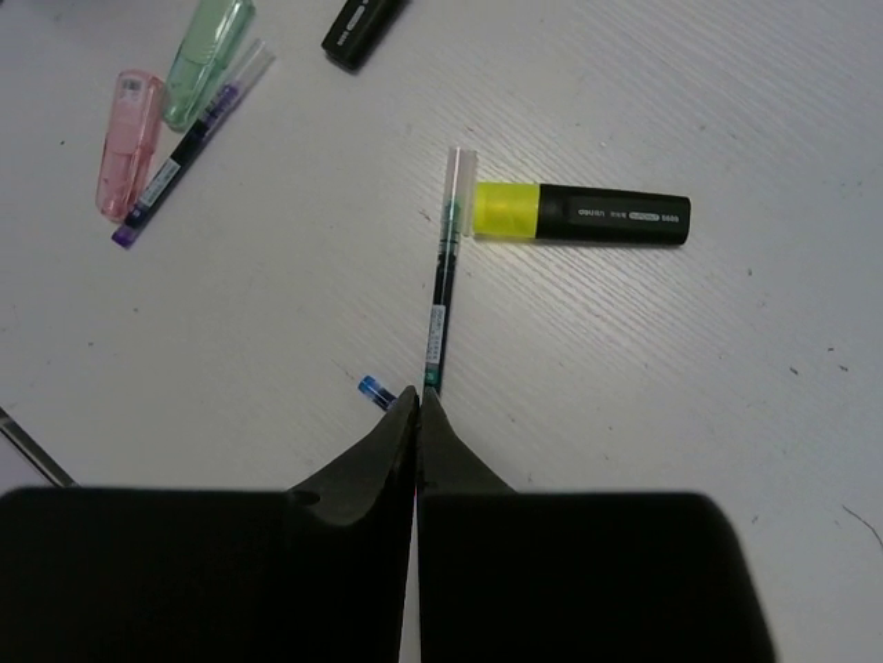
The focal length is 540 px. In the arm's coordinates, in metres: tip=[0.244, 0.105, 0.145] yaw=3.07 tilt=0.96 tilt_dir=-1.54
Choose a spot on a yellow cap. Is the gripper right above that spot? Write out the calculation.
Yellow cap: pixel (507, 207)
Where the gripper would land: (466, 389)
Error right in the image ≈ 0.022 m
Error up in the image ≈ 0.090 m
Image right, in the arm's axes = (cos(yaw), sin(yaw)) = (cos(3.07), sin(3.07)) = (-0.997, 0.072)
Image up, in the arm's axes = (-sin(yaw), cos(yaw)) = (-0.072, -0.997)
Move = error right * image right + error up * image up = 0.022 * (-0.997, 0.072) + 0.090 * (-0.072, -0.997) = (-0.028, -0.088) m
New position = tip + move = (0.244, 0.105) + (-0.028, -0.088) = (0.216, 0.017) m
Distance to move = sqrt((-0.028)^2 + (-0.088)^2) = 0.092 m
Lined up (within 0.02 m)? 0.092 >= 0.02, so no
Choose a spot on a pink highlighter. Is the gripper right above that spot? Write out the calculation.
Pink highlighter: pixel (135, 113)
Where the gripper would land: (466, 389)
Error right in the image ≈ -0.187 m
Error up in the image ≈ 0.153 m
Image right, in the arm's axes = (cos(yaw), sin(yaw)) = (cos(3.07), sin(3.07)) = (-0.997, 0.072)
Image up, in the arm's axes = (-sin(yaw), cos(yaw)) = (-0.072, -0.997)
Move = error right * image right + error up * image up = -0.187 * (-0.997, 0.072) + 0.153 * (-0.072, -0.997) = (0.175, -0.166) m
New position = tip + move = (0.244, 0.105) + (0.175, -0.166) = (0.419, -0.061) m
Distance to move = sqrt(0.175^2 + (-0.166)^2) = 0.241 m
Lined up (within 0.02 m)? 0.241 >= 0.02, so no
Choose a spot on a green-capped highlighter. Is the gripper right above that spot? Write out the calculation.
Green-capped highlighter: pixel (218, 24)
Where the gripper would land: (466, 389)
Error right in the image ≈ -0.139 m
Error up in the image ≈ 0.202 m
Image right, in the arm's axes = (cos(yaw), sin(yaw)) = (cos(3.07), sin(3.07)) = (-0.997, 0.072)
Image up, in the arm's axes = (-sin(yaw), cos(yaw)) = (-0.072, -0.997)
Move = error right * image right + error up * image up = -0.139 * (-0.997, 0.072) + 0.202 * (-0.072, -0.997) = (0.124, -0.211) m
New position = tip + move = (0.244, 0.105) + (0.124, -0.211) = (0.368, -0.106) m
Distance to move = sqrt(0.124^2 + (-0.211)^2) = 0.245 m
Lined up (within 0.02 m)? 0.245 >= 0.02, so no
